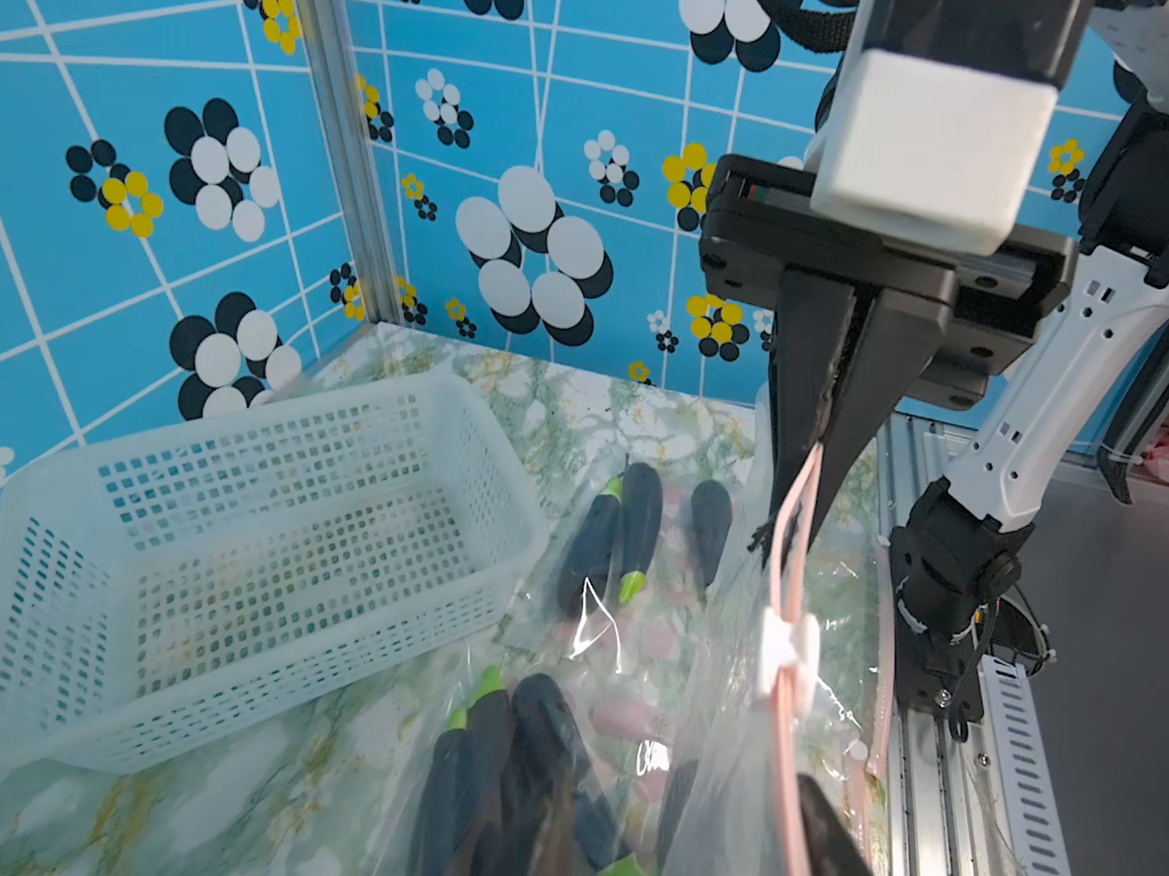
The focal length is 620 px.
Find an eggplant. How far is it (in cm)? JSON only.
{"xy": [639, 479], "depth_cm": 64.9}
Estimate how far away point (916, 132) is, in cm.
8.9
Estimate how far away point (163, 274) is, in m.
0.612
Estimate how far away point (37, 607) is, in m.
0.430
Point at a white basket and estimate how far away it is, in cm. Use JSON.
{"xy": [219, 564], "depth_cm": 56.2}
